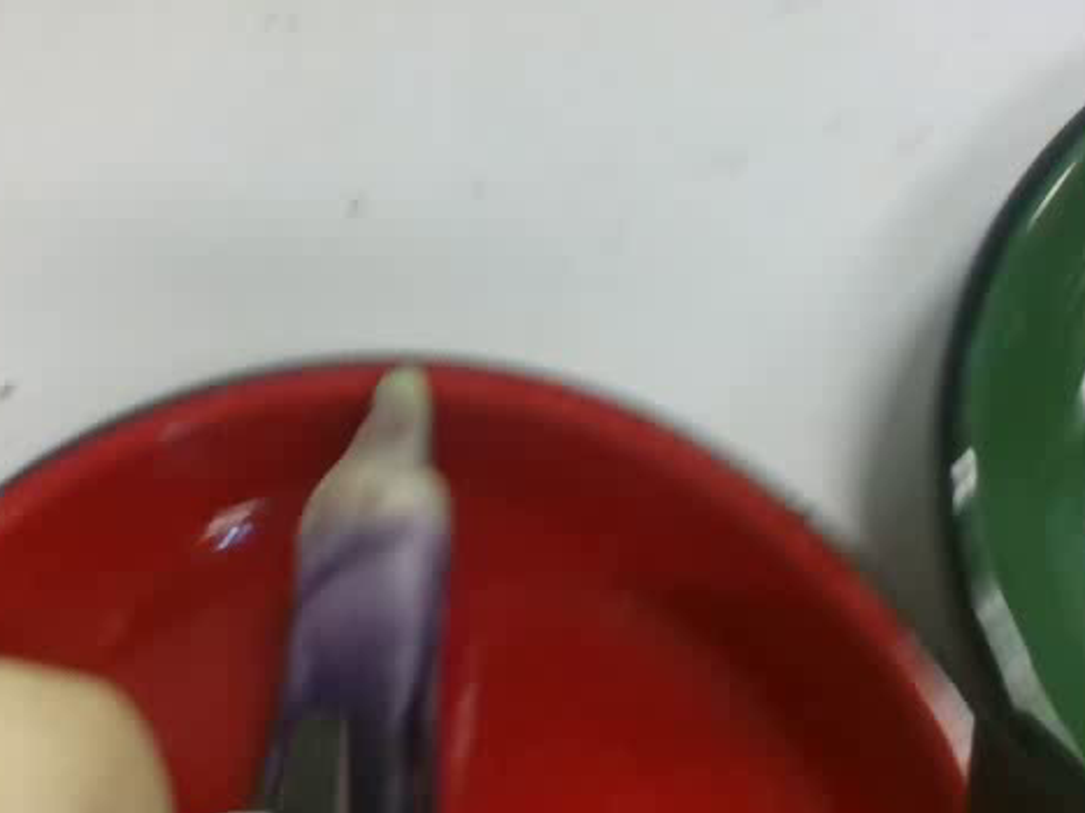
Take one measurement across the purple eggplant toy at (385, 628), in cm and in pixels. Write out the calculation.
Real size ≈ 2.7 cm
Endpoints: (293, 624), (440, 631)
Apparent size = sqrt((440 - 293)^2 + (631 - 624)^2) = 147 px
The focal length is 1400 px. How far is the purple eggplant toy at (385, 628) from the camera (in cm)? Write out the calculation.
Depth = focal length * real size / apparent size = 1400 * 2.7 / 147 = 25.7 cm
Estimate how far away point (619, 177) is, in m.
0.329
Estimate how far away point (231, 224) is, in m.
0.344
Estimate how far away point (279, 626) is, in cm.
29.8
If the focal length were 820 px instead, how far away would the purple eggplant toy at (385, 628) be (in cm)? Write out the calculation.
Depth = focal length * real size / apparent size = 820 * 2.7 / 147 = 15.1 cm
